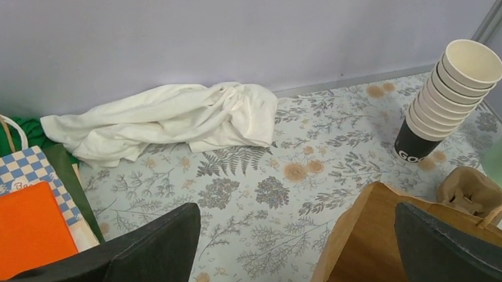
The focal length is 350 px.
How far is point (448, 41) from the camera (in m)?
0.85
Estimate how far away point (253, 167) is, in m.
0.63
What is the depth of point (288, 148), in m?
0.67
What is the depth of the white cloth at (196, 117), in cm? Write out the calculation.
Physical size ≈ 38.3 cm
Edges: (49, 137), (276, 107)
Size in the image = √((276 - 49)² + (137 - 107)²) = 229 px
Distance = focal length · physical size / size in the image = 350 · 38.3 / 229 = 58.5 cm
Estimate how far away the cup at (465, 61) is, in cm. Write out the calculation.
Physical size ≈ 8.6 cm
Edges: (445, 51), (500, 78)
Size in the image = √((500 - 445)² + (78 - 51)²) = 61 px
Distance = focal length · physical size / size in the image = 350 · 8.6 / 61 = 49.3 cm
